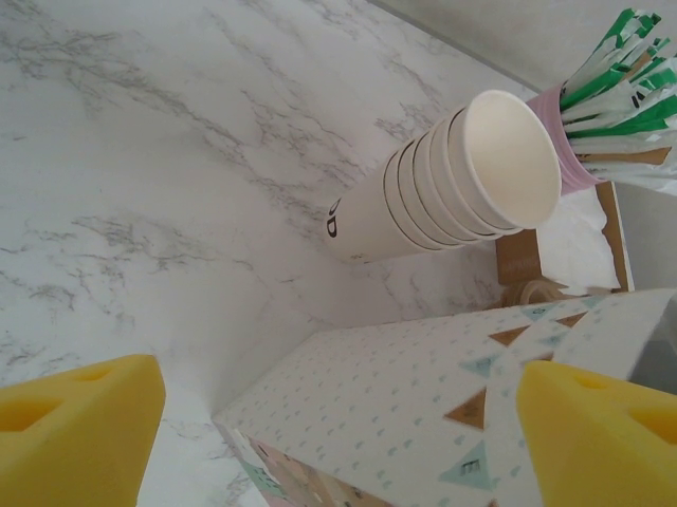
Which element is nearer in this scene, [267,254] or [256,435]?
[256,435]

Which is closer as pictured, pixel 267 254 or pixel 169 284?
pixel 169 284

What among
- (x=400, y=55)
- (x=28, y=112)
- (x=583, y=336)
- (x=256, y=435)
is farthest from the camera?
(x=400, y=55)

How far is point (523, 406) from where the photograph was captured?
94 mm

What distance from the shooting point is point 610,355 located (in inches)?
5.00

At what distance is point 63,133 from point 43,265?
9.7 cm

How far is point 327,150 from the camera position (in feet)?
1.363

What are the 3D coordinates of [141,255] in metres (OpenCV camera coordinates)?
(-0.144, 0.002, 0.302)

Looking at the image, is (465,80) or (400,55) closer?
(400,55)

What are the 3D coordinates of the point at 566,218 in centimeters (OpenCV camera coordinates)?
(31.0, -4.7, 55.1)

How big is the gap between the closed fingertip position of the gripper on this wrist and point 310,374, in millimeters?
180

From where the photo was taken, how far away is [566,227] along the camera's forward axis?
0.546 meters

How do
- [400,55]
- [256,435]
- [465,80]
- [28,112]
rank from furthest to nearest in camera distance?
[465,80], [400,55], [28,112], [256,435]

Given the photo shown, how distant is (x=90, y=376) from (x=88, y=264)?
0.780 ft

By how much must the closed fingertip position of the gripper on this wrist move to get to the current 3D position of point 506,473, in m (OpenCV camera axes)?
(0.043, 0.028, 0.012)

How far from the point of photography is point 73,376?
0.080m

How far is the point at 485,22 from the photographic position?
0.575 m

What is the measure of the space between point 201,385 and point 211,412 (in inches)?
0.84

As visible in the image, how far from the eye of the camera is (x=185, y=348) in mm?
305

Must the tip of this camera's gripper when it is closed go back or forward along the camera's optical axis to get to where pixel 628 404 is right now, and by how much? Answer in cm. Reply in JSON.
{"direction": "back", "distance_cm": 2.4}

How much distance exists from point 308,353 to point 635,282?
2.409 ft

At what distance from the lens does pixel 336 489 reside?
0.516 ft

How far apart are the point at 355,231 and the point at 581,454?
0.273 meters

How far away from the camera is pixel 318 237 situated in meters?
0.387

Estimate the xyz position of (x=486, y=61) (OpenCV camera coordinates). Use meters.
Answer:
(0.227, -0.289, 0.619)

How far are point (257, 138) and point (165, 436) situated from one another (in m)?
0.254

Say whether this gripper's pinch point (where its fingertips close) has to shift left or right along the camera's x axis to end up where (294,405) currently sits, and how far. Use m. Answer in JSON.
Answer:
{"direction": "left", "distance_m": 0.025}
